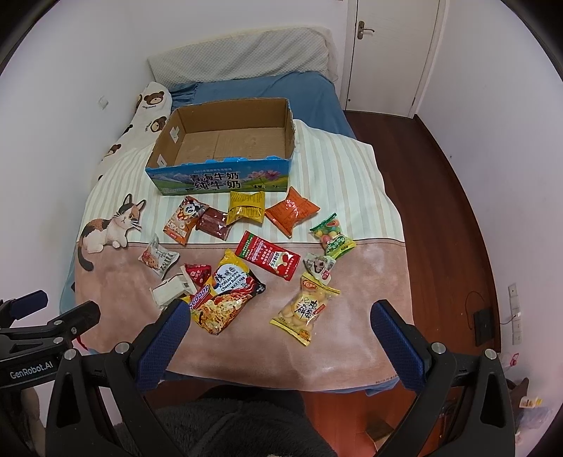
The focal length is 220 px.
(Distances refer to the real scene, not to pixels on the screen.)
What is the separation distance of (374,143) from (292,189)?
1.611 m

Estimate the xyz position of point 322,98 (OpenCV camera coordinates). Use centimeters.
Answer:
(28.8, -94.7, 123.6)

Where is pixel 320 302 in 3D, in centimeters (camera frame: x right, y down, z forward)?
(7.9, 12.6, 41.1)

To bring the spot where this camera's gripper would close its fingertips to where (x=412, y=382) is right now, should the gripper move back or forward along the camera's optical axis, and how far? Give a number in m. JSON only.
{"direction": "back", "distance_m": 0.067}

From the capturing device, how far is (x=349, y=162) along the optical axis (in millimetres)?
567

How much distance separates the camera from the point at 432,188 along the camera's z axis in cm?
147.2

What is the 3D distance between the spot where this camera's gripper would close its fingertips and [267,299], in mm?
334

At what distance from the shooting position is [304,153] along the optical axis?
1.889 ft

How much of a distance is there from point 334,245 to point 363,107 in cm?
213.8

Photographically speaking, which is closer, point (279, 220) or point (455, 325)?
point (279, 220)

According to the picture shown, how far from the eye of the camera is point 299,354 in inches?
14.71

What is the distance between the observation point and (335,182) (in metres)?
0.537

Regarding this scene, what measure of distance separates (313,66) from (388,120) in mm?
1007

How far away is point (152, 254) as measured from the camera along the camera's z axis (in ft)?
1.510

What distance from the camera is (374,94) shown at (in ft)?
5.629

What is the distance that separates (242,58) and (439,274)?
2.243 m

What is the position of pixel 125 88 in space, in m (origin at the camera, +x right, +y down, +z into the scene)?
(-1.193, -1.156, 1.044)

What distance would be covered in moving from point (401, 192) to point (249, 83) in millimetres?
1468

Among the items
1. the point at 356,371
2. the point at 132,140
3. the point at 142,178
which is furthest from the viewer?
the point at 132,140

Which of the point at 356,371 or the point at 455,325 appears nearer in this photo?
the point at 356,371

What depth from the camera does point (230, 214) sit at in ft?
1.613

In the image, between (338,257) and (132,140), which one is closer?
(338,257)

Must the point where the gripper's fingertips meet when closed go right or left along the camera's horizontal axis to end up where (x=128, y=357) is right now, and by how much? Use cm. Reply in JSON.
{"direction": "left", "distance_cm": 6.2}

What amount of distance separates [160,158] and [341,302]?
56.4 cm

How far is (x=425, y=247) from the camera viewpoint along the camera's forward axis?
125.8 centimetres

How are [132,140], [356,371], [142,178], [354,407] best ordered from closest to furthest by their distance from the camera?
[356,371], [142,178], [354,407], [132,140]

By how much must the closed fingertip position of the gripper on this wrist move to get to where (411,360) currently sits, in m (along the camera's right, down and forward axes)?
(0.052, 0.013, -0.063)
